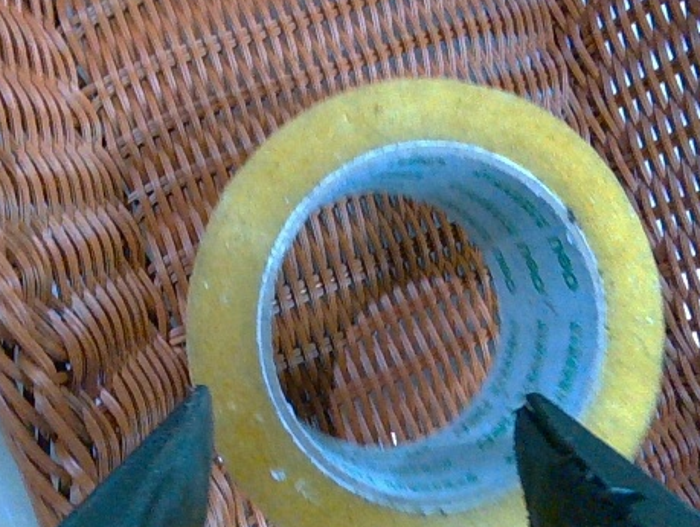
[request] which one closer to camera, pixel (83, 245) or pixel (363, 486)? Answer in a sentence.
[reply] It looks like pixel (363, 486) is nearer.
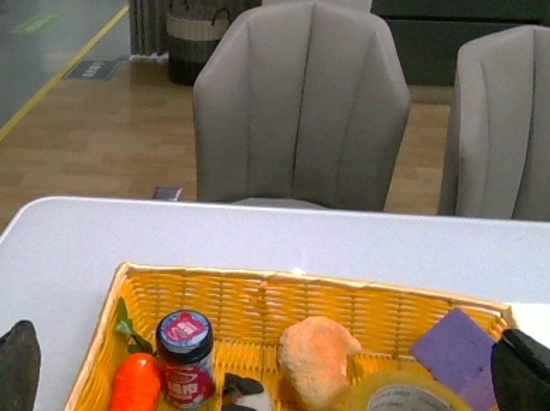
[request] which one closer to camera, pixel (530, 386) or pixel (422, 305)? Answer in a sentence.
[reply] It looks like pixel (530, 386) is nearer.
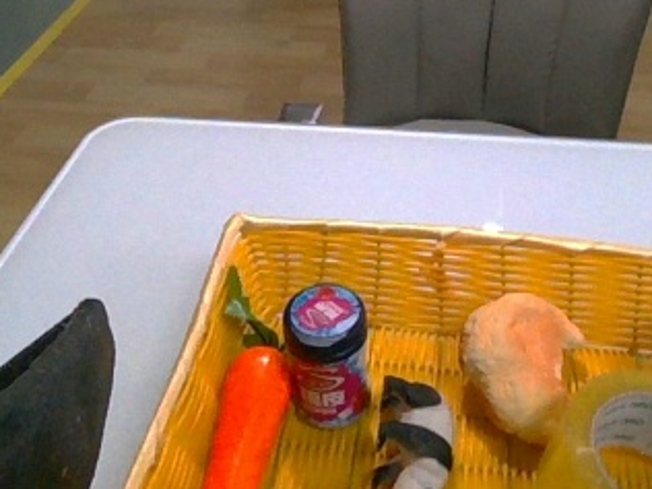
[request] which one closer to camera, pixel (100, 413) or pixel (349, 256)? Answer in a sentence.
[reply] It looks like pixel (100, 413) is nearer.
